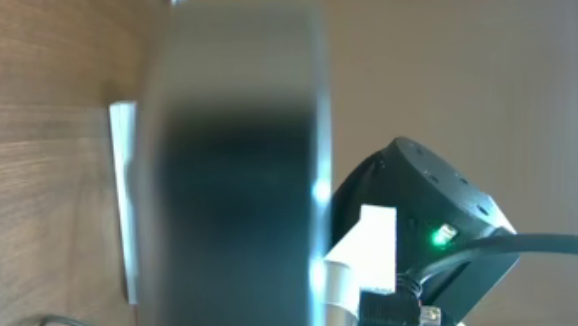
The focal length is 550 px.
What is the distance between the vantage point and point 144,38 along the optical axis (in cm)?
66.6

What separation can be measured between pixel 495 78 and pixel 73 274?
748 mm

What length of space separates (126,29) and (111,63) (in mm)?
74

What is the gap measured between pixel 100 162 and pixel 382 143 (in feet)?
1.795

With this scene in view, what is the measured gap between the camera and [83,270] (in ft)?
1.446

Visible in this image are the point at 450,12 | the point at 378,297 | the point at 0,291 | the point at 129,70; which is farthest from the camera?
the point at 450,12

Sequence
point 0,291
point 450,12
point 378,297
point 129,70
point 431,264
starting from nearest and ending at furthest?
point 378,297
point 431,264
point 0,291
point 129,70
point 450,12

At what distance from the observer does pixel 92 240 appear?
1.513 feet

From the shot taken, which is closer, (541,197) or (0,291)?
(0,291)

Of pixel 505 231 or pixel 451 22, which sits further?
pixel 451 22

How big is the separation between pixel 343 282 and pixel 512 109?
0.879m

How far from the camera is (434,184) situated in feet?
0.713

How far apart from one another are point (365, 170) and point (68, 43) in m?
0.312

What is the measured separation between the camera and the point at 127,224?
0.551 metres

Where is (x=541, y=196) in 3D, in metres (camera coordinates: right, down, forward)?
(0.426, 0.056, 0.945)

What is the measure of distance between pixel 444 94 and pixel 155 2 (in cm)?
48.8

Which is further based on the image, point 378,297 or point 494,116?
point 494,116

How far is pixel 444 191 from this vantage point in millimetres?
217

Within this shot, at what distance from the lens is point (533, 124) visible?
93.1cm

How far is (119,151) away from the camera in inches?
20.82

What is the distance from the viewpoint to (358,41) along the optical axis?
910 mm

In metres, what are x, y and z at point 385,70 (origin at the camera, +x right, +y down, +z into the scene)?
(0.158, -0.152, 0.916)

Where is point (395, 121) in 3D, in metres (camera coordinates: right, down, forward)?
(0.176, -0.069, 0.926)
